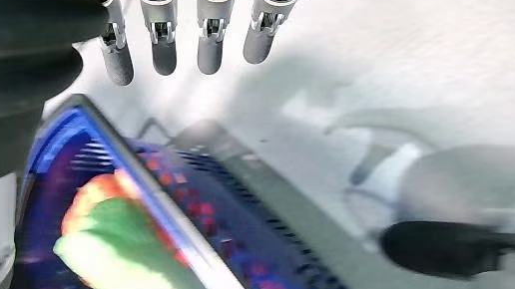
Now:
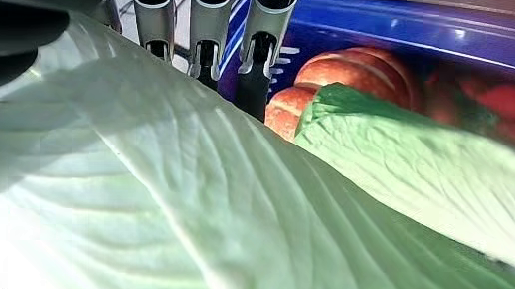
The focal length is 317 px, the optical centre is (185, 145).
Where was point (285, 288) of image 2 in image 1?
out of view
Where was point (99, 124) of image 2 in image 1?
out of view
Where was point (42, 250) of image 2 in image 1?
out of view
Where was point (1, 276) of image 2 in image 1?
out of view
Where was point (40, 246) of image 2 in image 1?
out of view
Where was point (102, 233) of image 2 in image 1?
out of view
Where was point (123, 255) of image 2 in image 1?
out of view
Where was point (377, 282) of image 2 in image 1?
out of view
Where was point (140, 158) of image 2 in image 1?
out of view
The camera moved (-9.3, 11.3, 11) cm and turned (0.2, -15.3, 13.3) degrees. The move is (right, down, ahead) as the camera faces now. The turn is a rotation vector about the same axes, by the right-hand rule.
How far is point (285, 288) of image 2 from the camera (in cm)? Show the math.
Same point in image 1: out of view, so can't triangulate
Depth: about 6.2 cm
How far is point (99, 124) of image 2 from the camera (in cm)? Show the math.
Same point in image 1: out of view, so can't triangulate
Depth: about 7.7 cm
